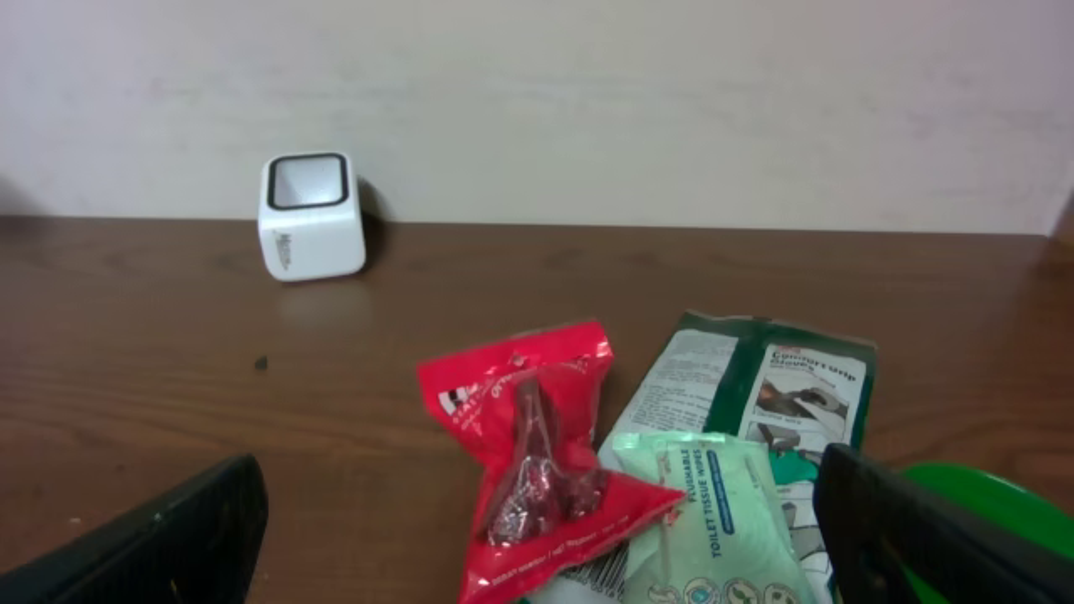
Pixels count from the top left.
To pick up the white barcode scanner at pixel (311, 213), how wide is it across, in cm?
Around 8.8 cm, I'd say.
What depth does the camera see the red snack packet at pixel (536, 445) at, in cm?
The depth is 24.9 cm.
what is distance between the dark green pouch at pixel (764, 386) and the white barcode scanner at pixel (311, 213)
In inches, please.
Around 15.2 in.
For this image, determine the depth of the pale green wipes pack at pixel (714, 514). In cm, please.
The depth is 23.8 cm.
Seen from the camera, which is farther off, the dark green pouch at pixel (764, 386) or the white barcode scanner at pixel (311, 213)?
The white barcode scanner is further.
